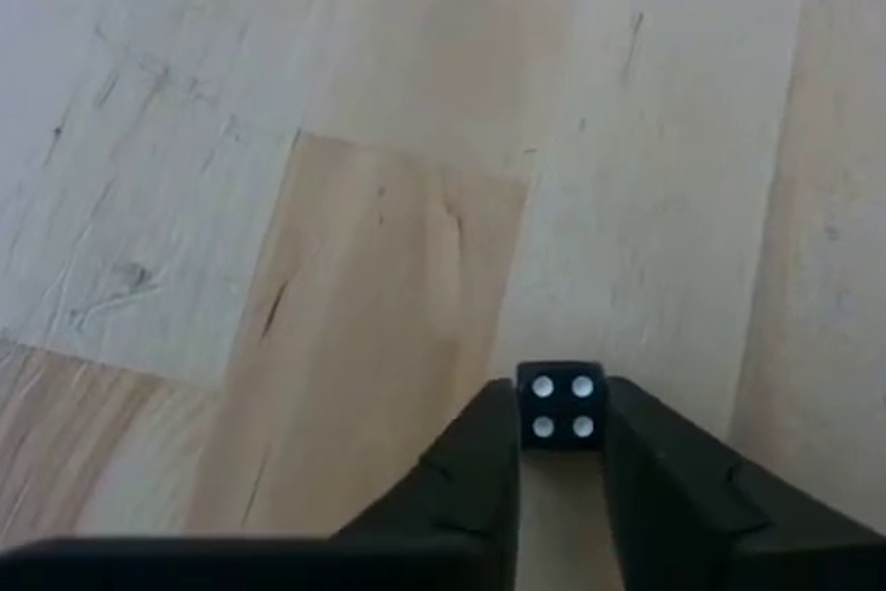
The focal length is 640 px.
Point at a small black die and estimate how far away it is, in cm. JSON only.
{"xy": [560, 406], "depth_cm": 10.3}
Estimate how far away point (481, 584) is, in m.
0.05
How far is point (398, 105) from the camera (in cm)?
11.3
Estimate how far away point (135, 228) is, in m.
0.11
